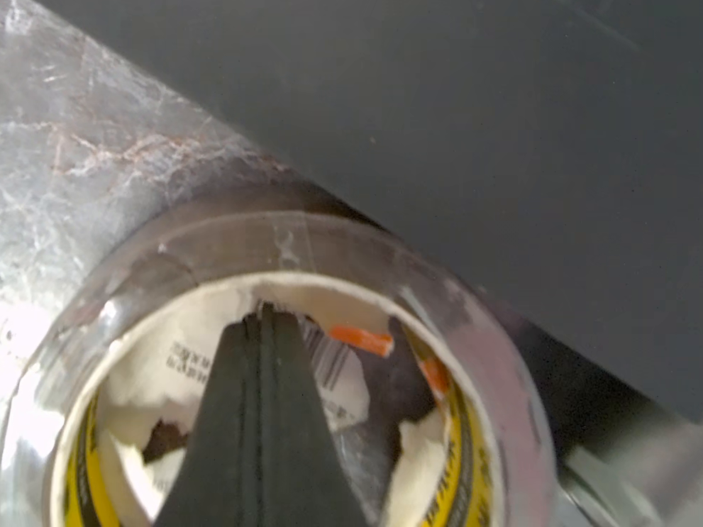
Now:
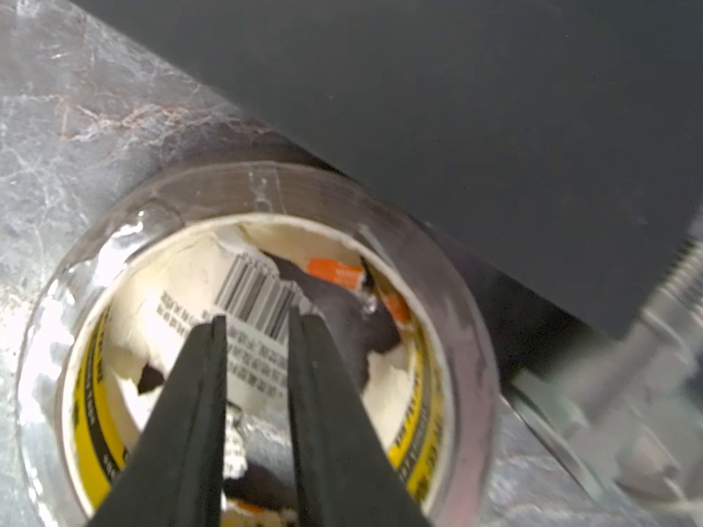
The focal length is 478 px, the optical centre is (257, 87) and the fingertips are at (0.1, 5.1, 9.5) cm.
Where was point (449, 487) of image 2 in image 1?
out of view
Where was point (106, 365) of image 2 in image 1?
[102, 430]
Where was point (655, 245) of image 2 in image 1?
out of view
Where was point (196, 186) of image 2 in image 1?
[212, 240]
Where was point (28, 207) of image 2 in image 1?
[14, 249]
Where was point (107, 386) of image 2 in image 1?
[103, 456]
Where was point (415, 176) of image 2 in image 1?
[466, 233]
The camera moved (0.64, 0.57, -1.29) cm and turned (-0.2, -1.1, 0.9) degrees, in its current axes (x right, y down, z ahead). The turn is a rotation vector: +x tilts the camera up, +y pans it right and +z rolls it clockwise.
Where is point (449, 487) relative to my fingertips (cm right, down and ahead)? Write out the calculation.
Same point in image 1: out of view, so can't triangulate
Estimated depth ≈ 9.9 cm
Right of the camera ≈ 4.0 cm
Down from the camera ≈ 7.8 cm
From the fingertips = (right, down, depth) - fingertips = (4.0, 7.8, 9.9) - (0.1, 5.1, 9.5) = (3.9, 2.7, 0.4) cm
Would the fingertips close on that exact spot? no
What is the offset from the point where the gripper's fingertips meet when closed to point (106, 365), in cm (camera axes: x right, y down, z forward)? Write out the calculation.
Same point in image 1: (102, 430)
Lens distortion: small
With the camera's turn undone = (102, 430) rotated by (0.2, 1.1, -0.9) degrees = (118, 428)
Parallax in y = 428 - 365 = 63 px
Pixels from centre = 428 - 87 = 341 px
Depth = (focal length * move down - pixels from centre * move ahead) / parallax = (478 * 0.57 - 341 * (-1.29)) / 63 = (272.46 - (-439.89)) / 63 = 712.35 / 63 = 11.3 cm
Right of the camera ≈ -3.6 cm
Down from the camera ≈ 6.2 cm
From the fingertips = (right, down, depth) - fingertips = (-3.6, 6.2, 11.3) - (0.1, 5.1, 9.5) = (-3.7, 1.1, 1.8) cm
Would the fingertips close on that exact spot? maybe
